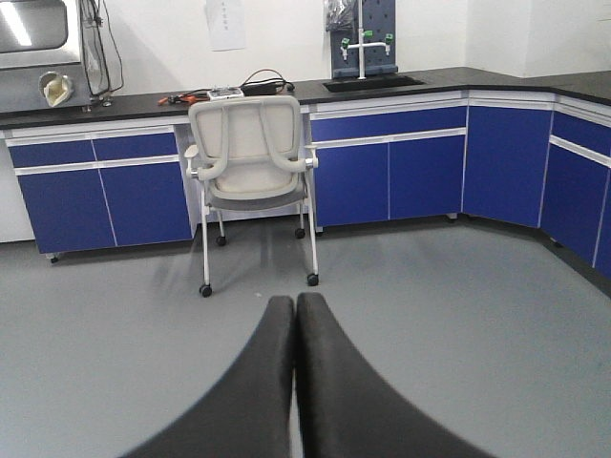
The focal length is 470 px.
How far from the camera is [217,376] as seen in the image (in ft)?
5.12

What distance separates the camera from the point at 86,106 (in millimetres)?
2326

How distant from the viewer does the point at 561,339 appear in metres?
1.61

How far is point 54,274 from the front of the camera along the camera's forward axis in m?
2.34

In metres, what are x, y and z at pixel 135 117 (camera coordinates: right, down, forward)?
(-0.740, -0.415, 2.181)

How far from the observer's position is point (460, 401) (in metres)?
1.40

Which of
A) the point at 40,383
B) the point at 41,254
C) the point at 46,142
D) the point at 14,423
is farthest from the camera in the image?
the point at 41,254

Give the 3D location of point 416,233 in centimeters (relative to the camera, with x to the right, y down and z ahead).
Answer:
(64.2, 13.7, 247.9)

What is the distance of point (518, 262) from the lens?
83.04 inches

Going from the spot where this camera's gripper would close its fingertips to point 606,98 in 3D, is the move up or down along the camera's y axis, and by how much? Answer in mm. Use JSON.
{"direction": "up", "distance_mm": 425}

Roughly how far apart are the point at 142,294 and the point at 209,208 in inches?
19.19

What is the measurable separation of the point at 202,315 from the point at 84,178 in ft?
3.04

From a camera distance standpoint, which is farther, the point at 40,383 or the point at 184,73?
the point at 184,73

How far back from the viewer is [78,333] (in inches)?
72.80

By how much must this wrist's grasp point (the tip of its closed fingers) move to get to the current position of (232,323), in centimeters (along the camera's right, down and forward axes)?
(-24.5, 42.7, 171.7)

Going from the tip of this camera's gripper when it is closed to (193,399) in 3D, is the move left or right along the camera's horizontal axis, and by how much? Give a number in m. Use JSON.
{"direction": "left", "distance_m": 0.318}

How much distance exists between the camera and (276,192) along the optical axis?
194.4 cm

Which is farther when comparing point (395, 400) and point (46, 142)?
point (46, 142)

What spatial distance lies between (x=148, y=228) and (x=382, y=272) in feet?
3.89

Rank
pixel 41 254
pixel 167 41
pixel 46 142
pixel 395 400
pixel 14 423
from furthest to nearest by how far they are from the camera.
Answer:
pixel 167 41
pixel 41 254
pixel 46 142
pixel 14 423
pixel 395 400

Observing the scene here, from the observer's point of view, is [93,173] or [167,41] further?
[167,41]

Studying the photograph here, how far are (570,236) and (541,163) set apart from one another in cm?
34.7

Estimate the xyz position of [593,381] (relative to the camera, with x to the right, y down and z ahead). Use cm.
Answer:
(90.2, 52.7, 142.6)

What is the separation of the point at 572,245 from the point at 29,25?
263.7cm

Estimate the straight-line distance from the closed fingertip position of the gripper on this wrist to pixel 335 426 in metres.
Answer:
0.06

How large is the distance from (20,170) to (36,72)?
1.511 feet

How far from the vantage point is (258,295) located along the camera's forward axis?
201.8 centimetres
